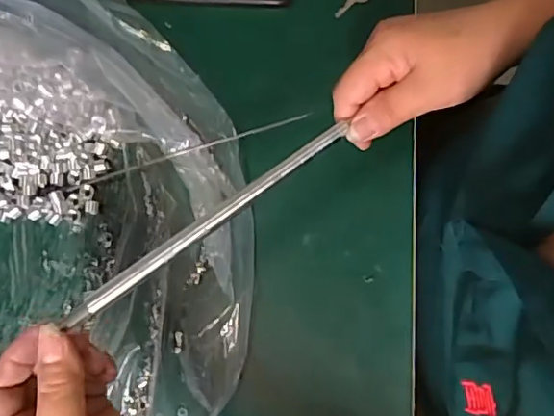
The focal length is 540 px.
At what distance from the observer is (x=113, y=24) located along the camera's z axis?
0.429 metres

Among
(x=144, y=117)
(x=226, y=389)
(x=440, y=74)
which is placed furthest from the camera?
(x=144, y=117)

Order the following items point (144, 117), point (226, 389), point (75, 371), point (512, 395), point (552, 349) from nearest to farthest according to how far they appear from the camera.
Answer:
point (552, 349), point (512, 395), point (75, 371), point (226, 389), point (144, 117)

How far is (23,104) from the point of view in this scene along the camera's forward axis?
43.6 centimetres

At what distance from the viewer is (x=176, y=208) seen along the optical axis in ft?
1.377

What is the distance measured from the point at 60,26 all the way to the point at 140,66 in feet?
0.226

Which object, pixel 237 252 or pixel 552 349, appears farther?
pixel 237 252

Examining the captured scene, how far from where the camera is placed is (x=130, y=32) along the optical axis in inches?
16.96

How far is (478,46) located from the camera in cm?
31.7

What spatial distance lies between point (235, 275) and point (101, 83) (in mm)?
190

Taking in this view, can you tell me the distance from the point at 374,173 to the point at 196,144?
0.467 ft

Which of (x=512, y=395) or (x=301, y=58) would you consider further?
(x=301, y=58)

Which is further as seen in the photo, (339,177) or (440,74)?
(339,177)

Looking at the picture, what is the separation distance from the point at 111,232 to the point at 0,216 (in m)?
0.090

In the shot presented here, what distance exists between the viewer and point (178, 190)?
427 mm

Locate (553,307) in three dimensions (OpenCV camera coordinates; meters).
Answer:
(0.103, 0.037, 0.201)

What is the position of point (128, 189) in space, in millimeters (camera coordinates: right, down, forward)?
(-120, -15, 439)

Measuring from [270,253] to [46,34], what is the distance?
0.847 feet

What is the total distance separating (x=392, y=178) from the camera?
0.424 m

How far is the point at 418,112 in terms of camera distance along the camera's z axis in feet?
1.131

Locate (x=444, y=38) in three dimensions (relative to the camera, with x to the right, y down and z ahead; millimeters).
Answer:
(100, -101, 321)

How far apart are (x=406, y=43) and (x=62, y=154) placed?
280 mm

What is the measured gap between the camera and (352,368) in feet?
1.323
